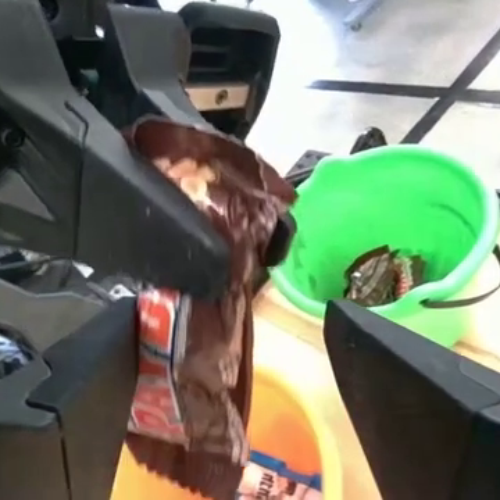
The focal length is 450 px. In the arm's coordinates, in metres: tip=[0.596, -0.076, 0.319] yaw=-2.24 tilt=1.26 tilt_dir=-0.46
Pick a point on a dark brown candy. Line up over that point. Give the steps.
Dark brown candy: pixel (213, 350)
Going straight down, the gripper lands at: (246, 323)
Gap right in the picture ≈ -0.002 m
Gap up in the picture ≈ -0.014 m
Picture right, in the arm's axes = (cos(yaw), sin(yaw)) = (cos(-2.24), sin(-2.24)) = (-0.620, -0.784)
Picture up, in the arm's axes = (-sin(yaw), cos(yaw)) = (0.784, -0.620)
Move = gap right × picture right + gap up × picture up = -0.002 × (-0.620, -0.784) + (-0.014) × (0.784, -0.620) = (-0.010, 0.010) m
Target = tip + move = (0.596, -0.076) + (-0.010, 0.010) = (0.586, -0.066) m
Distance to move = √((-0.010)² + 0.010²) = 0.014 m
Lined up before the move (within 0.02 m)? 0.014 < 0.02, so yes
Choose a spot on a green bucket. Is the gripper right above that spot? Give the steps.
Green bucket: pixel (393, 228)
Going straight down, the gripper lands at: (246, 323)
Gap right in the picture ≈ 0.044 m
Gap up in the picture ≈ 0.258 m
Picture right, in the arm's axes = (cos(yaw), sin(yaw)) = (cos(-2.24), sin(-2.24)) = (-0.620, -0.784)
Picture up, in the arm's axes = (-sin(yaw), cos(yaw)) = (0.784, -0.620)
Move = gap right × picture right + gap up × picture up = 0.044 × (-0.620, -0.784) + 0.258 × (0.784, -0.620) = (0.175, -0.194) m
Target = tip + move = (0.596, -0.076) + (0.175, -0.194) = (0.771, -0.270) m
Distance to move = √(0.175² + (-0.194)²) = 0.261 m
Lined up (within 0.02 m)? 0.261 ≥ 0.02, so no
